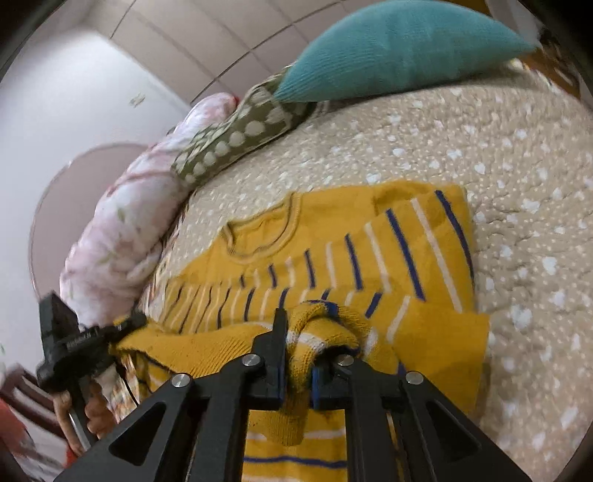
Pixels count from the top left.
[INFO] the spot at (368, 305) vs the sweater near (370, 230) nearer: spot at (368, 305)
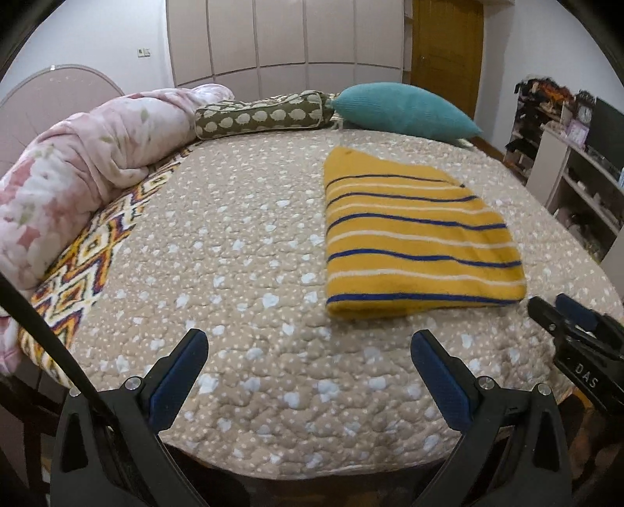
[INFO] the beige quilted bed near (241, 249) vs the green bolster near (265, 114) nearer: beige quilted bed
